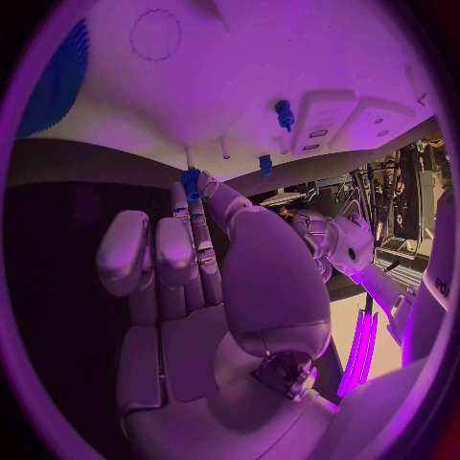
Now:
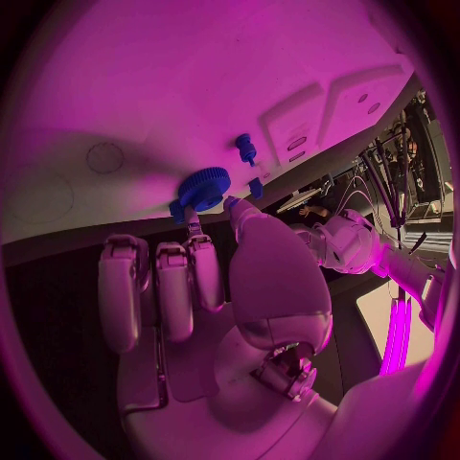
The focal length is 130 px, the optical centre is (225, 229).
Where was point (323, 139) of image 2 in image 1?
[335, 142]
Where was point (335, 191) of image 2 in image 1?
[318, 200]
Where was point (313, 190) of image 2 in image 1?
[298, 193]
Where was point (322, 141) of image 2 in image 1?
[333, 143]
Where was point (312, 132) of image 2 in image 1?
[333, 130]
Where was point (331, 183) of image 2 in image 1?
[316, 192]
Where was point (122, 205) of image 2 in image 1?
[131, 123]
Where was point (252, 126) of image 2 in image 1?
[299, 96]
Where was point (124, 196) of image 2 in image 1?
[140, 110]
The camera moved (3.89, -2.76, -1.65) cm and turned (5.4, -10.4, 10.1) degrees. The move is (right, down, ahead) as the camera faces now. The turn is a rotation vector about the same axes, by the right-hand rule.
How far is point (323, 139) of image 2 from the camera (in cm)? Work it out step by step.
Same point in image 1: (335, 142)
Lens distortion: too large to triangulate
Depth ≈ 14.3 cm
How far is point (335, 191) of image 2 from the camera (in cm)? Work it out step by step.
Same point in image 1: (318, 200)
Lens distortion: too large to triangulate
Depth ≈ 118.0 cm
